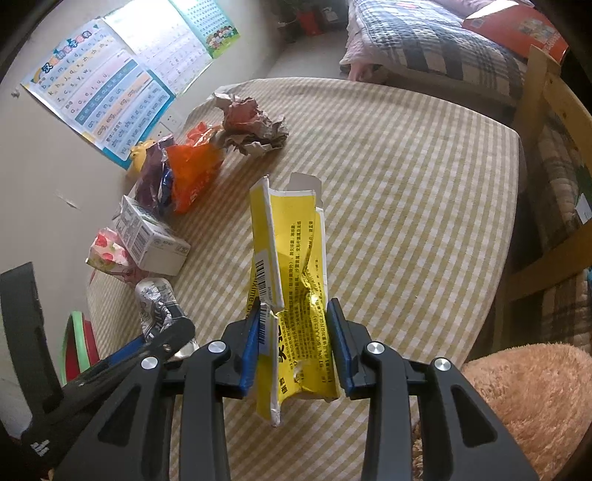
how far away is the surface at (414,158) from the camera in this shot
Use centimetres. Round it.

17 centimetres

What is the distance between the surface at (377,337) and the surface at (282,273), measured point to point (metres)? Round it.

0.08 metres

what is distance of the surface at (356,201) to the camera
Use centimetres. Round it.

17 centimetres

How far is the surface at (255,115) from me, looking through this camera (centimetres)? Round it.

19 centimetres

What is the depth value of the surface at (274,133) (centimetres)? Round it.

20 centimetres

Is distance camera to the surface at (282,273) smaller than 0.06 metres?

no

